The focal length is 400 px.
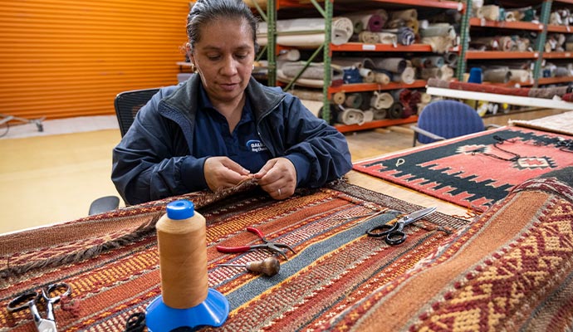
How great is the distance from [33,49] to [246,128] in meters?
5.40

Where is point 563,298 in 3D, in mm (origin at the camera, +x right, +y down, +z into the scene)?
(448, 214, 645)

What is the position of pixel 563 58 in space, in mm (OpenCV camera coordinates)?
(5538, -2150, 7973)

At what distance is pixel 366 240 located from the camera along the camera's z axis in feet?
3.09

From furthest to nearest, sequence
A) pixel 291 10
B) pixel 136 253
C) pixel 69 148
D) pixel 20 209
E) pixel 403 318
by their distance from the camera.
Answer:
1. pixel 291 10
2. pixel 69 148
3. pixel 20 209
4. pixel 136 253
5. pixel 403 318

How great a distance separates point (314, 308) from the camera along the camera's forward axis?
683 mm

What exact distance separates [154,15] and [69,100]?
1833mm

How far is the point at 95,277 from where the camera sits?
0.79m

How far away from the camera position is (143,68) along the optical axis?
250 inches

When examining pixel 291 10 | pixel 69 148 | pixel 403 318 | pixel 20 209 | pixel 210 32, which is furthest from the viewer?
pixel 291 10

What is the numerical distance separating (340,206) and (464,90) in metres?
2.05

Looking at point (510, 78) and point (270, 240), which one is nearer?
point (270, 240)

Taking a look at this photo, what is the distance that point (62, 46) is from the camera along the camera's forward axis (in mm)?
5637

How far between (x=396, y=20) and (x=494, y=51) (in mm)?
1885

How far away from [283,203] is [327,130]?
0.42 m

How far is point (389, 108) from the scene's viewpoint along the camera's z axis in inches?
209

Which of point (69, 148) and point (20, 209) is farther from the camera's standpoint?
point (69, 148)

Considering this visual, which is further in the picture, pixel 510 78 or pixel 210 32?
pixel 510 78

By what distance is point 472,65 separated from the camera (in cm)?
663

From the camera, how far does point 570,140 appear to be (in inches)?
76.1

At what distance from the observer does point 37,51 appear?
5.47 m

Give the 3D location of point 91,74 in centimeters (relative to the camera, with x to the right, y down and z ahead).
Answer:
(-289, -136, 593)

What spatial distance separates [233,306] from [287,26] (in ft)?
14.9
